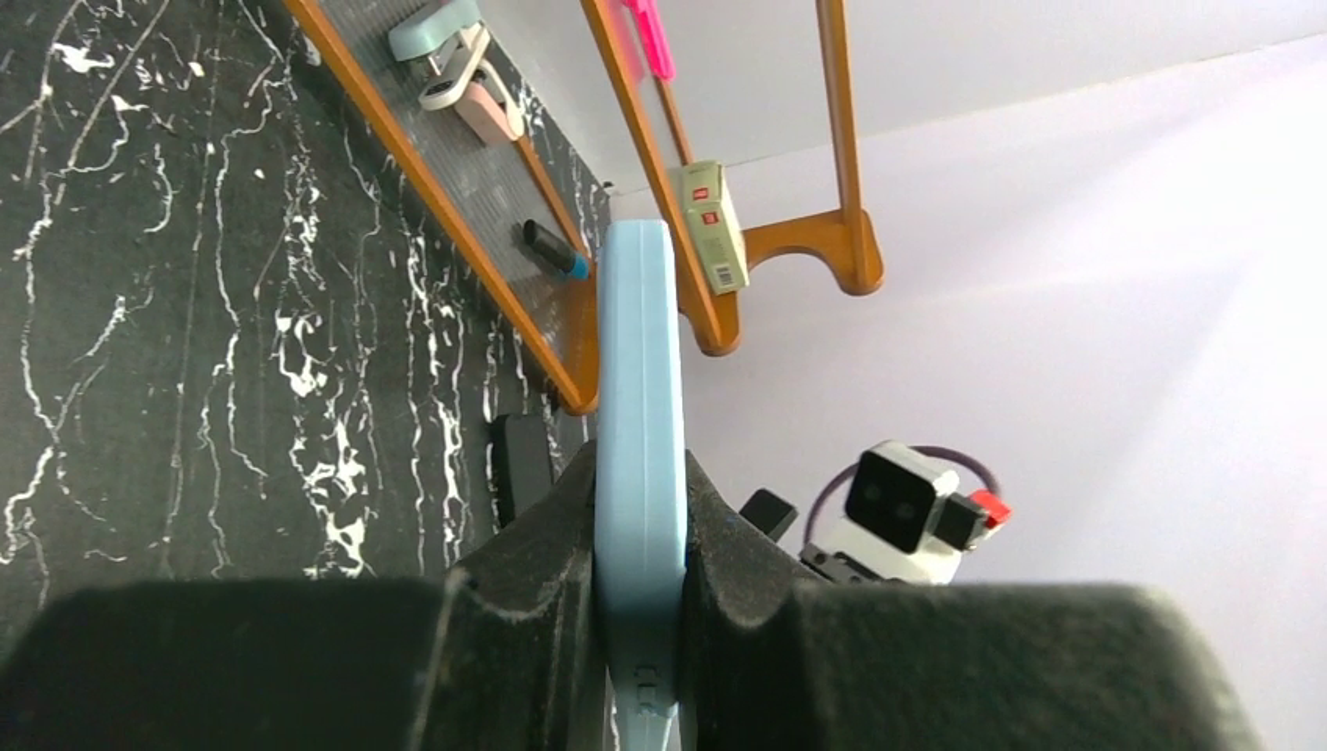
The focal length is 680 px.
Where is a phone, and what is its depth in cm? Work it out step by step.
Pixel: (642, 407)
Edge pixels: (596, 485), (684, 485)
Size in the image = 684 - 596 = 88 px
Real size ≈ 1.2 cm
Distance from the camera = focal length · real size / size in the image = 680 · 1.2 / 88 = 9.3 cm
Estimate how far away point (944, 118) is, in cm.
85.4
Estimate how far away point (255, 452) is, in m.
0.296
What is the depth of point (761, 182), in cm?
90.7
